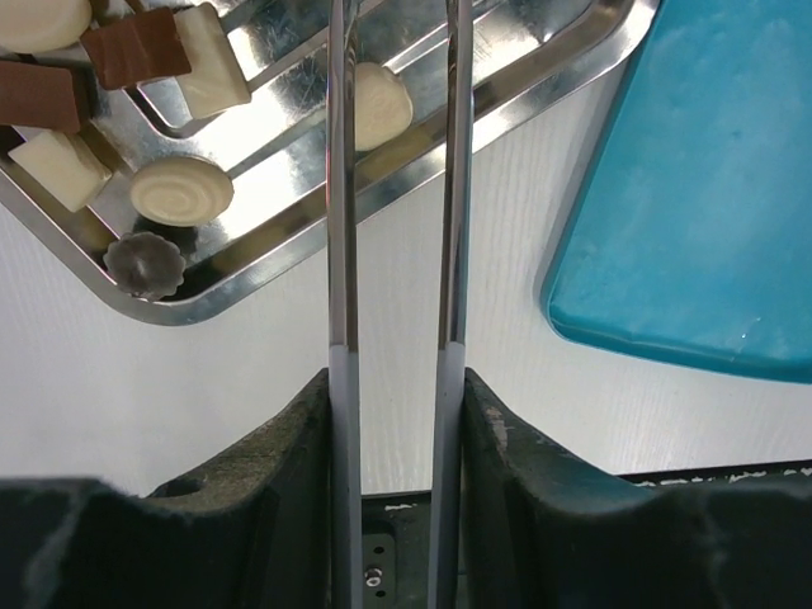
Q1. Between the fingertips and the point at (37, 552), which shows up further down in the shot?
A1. the point at (37, 552)

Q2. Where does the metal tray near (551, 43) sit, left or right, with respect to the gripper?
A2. right

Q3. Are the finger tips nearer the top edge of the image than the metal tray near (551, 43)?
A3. no

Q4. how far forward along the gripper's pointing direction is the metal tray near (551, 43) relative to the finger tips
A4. about 13.2 cm

